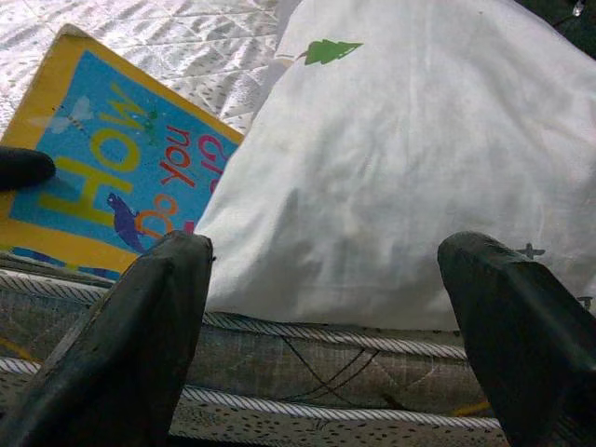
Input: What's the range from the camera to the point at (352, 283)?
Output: 9.7 inches
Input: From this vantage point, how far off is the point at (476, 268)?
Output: 3.3 inches
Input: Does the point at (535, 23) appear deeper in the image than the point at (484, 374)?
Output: yes
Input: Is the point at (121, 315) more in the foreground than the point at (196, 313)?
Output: yes
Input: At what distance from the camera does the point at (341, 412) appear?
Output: 12.1 inches
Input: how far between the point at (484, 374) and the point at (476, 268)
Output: 0.9 inches
